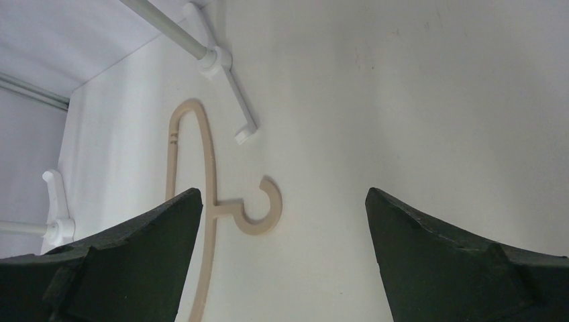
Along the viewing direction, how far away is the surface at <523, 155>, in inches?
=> 10.7 in
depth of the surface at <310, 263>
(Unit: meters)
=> 0.348 m
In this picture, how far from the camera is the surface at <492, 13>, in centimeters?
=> 32.0 cm
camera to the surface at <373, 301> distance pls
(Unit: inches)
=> 11.9 in
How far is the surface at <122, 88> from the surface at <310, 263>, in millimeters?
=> 617 mm
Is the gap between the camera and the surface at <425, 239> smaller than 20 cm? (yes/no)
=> yes
